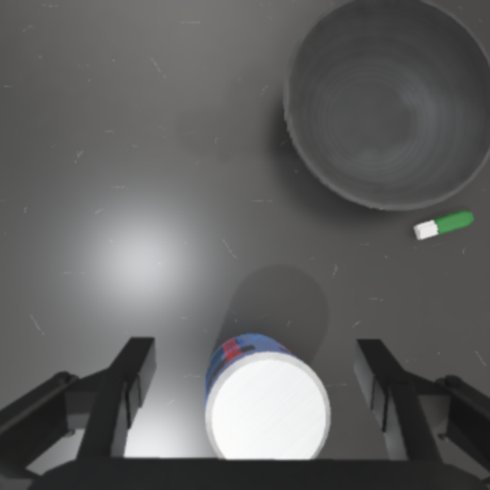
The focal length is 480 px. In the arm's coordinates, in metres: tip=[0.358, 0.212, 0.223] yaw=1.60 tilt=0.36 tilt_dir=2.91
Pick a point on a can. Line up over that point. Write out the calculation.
Can: at (264, 402)
Spot straight below the gripper: (226, 313)
Gap right in the picture: about 0.018 m
Gap up in the picture: about -0.044 m
Picture right, in the arm's axes = (cos(yaw), sin(yaw)) = (cos(1.60), sin(1.60)) = (-0.029, 1.000)
Picture up, in the arm's axes = (-sin(yaw), cos(yaw)) = (-1.000, -0.029)
Move = gap right * picture right + gap up * picture up = 0.018 * (-0.029, 1.000) + (-0.044) * (-1.000, -0.029) = (0.043, 0.019) m
Goal = tip + move = (0.358, 0.212) + (0.043, 0.019) = (0.401, 0.231) m
Distance to move = sqrt(0.043^2 + 0.019^2) = 0.047 m
Lined up already (within 0.02 m)? 0.047 >= 0.02, so no
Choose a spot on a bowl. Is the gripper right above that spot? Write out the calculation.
Bowl: at (391, 102)
Spot straight below the gripper: (226, 313)
Gap right in the picture: about 0.141 m
Gap up in the picture: about 0.180 m
Picture right, in the arm's axes = (cos(yaw), sin(yaw)) = (cos(1.60), sin(1.60)) = (-0.029, 1.000)
Picture up, in the arm's axes = (-sin(yaw), cos(yaw)) = (-1.000, -0.029)
Move = gap right * picture right + gap up * picture up = 0.141 * (-0.029, 1.000) + 0.180 * (-1.000, -0.029) = (-0.184, 0.136) m
Goal = tip + move = (0.358, 0.212) + (-0.184, 0.136) = (0.174, 0.348) m
Distance to move = sqrt((-0.184)^2 + 0.136^2) = 0.229 m
Lined up (within 0.02 m)? 0.229 >= 0.02, so no
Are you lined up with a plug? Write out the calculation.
Plug: at (444, 223)
Spot straight below the gripper: (226, 313)
Gap right in the picture: about 0.179 m
Gap up in the picture: about 0.075 m
Picture right, in the arm's axes = (cos(yaw), sin(yaw)) = (cos(1.60), sin(1.60)) = (-0.029, 1.000)
Picture up, in the arm's axes = (-sin(yaw), cos(yaw)) = (-1.000, -0.029)
Move = gap right * picture right + gap up * picture up = 0.179 * (-0.029, 1.000) + 0.075 * (-1.000, -0.029) = (-0.080, 0.177) m
Goal = tip + move = (0.358, 0.212) + (-0.080, 0.177) = (0.278, 0.389) m
Distance to move = sqrt((-0.080)^2 + 0.177^2) = 0.194 m
Lined up (within 0.02 m)? 0.194 >= 0.02, so no
